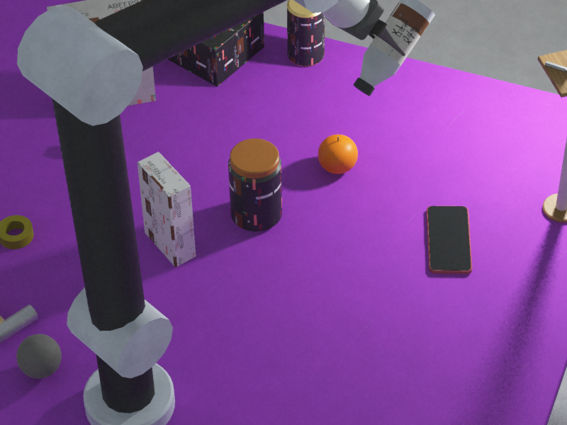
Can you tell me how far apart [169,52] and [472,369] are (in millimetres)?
776

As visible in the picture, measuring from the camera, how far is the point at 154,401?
8.170ft

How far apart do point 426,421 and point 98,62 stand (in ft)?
2.779

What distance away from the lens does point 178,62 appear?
118.83 inches

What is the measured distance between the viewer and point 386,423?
250.1 cm

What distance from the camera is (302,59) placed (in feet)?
9.849

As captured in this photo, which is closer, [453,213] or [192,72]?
[453,213]

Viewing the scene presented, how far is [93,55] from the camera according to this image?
195.0 centimetres

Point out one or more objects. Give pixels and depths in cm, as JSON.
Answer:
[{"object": "ball", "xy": [38, 356], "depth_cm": 251.7}, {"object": "jar", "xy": [255, 185], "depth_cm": 266.9}]

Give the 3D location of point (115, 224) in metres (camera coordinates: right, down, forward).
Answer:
(-0.214, 0.015, 2.177)

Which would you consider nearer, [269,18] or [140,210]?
[140,210]

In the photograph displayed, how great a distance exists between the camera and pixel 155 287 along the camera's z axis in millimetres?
2680

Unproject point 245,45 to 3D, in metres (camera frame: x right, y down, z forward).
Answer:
(-0.067, -0.294, 2.997)

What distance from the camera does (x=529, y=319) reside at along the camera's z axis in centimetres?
263.0

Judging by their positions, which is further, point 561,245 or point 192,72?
point 192,72

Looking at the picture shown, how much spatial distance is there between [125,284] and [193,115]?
721 millimetres

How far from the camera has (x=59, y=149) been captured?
113.70 inches

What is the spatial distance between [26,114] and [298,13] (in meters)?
0.500
